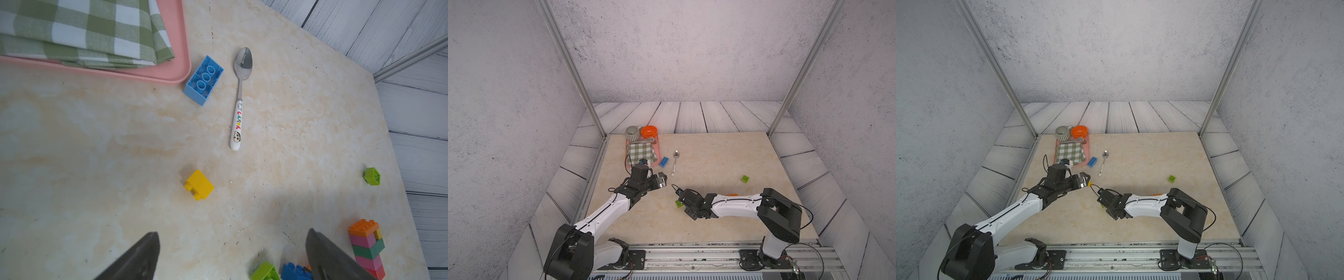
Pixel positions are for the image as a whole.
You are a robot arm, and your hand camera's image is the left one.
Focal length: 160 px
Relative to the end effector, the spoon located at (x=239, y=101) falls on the right.
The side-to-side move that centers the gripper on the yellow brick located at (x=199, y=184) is 4 centimeters to the left.
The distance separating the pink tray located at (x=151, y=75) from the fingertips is 21 centimeters.
